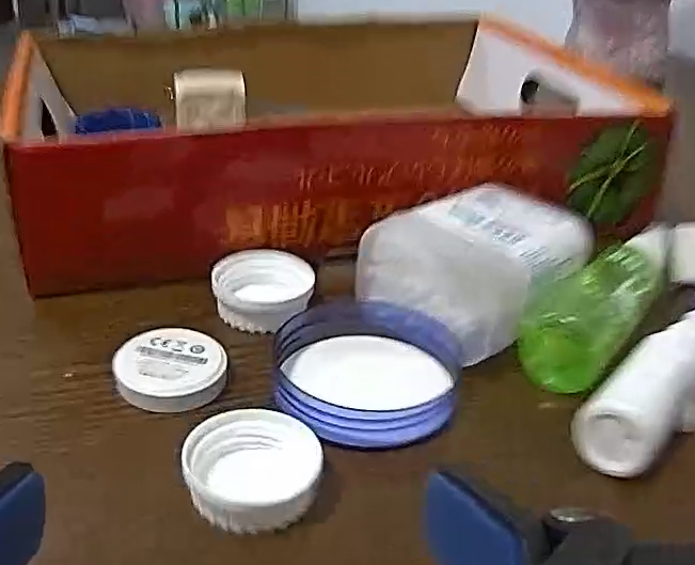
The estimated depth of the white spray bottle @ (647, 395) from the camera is twenty-four centimetres.
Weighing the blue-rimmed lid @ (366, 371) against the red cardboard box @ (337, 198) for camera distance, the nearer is the blue-rimmed lid.
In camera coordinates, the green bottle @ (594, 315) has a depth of twenty-eight centimetres.
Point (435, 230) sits thirty centimetres from the camera.
